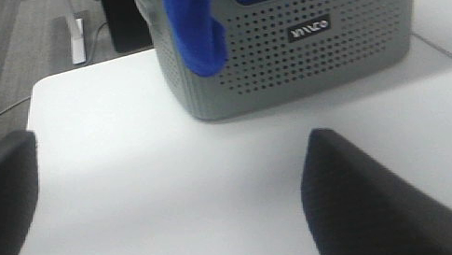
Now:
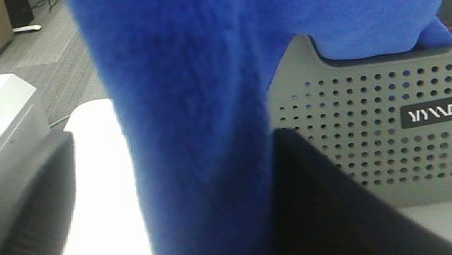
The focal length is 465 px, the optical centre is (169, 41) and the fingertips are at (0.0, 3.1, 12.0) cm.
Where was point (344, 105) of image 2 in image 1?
[253, 31]
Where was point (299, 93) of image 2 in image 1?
[225, 27]
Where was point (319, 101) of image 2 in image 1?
[237, 31]
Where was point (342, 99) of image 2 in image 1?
[251, 28]
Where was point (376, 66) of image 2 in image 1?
[269, 2]
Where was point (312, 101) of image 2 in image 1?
[233, 31]
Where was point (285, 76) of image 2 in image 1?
[215, 16]
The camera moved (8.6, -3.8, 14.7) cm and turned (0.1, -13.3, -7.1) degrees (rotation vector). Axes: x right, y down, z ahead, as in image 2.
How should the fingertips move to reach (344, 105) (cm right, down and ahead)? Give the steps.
In image 1: (253, 31)
Lens distortion: small
Corrected for the turn = (253, 31) rotated by (-0.1, 13.3, 7.1) degrees = (372, 49)
Disparity in y = 49 − 105 = -56 px
Pixels from centre = 49 − 41 = 8 px
Depth = (focal length × move down − pixels from centre × move ahead) ÷ disparity = (465 × (-3.8) − 8 × 14.7) ÷ (-56) = (-1767 − 117.6) ÷ (-56) = -1884.6 ÷ (-56) = 33.7 cm
Right of the camera ≈ 12.6 cm
Down from the camera ≈ 4.5 cm
From the fingertips = (right, down, depth) − fingertips = (12.6, 4.5, 33.7) − (0.0, 3.1, 12.0) = (12.6, 1.4, 21.7) cm
Between the fingers? no
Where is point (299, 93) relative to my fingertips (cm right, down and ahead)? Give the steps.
In image 1: (225, 27)
Lens distortion: small
Corrected for the turn = (225, 27) rotated by (-0.1, 13.3, 7.1) degrees = (341, 41)
Disparity in y = 41 − 93 = -52 px
Pixels from centre = 41 − 41 = 0 px
Depth = (focal length × move down − pixels from centre × move ahead) ÷ disparity = (465 × (-3.8) − 0 × 14.7) ÷ (-52) = (-1767 − 0) ÷ (-52) = -1767 ÷ (-52) = 34.0 cm
Right of the camera = (x − centre x) × depth ÷ focal length = (299 − 169) × 34.0 ÷ 465 = 9.5 cm
Down from the camera = (y − centre y) × depth ÷ focal length = (93 − 41) × 34.0 ÷ 465 = 3.8 cm
From the fingertips = (right, down, depth) − fingertips = (9.5, 3.8, 34.0) − (0.0, 3.1, 12.0) = (9.5, 0.7, 22.0) cm
Between the fingers? no
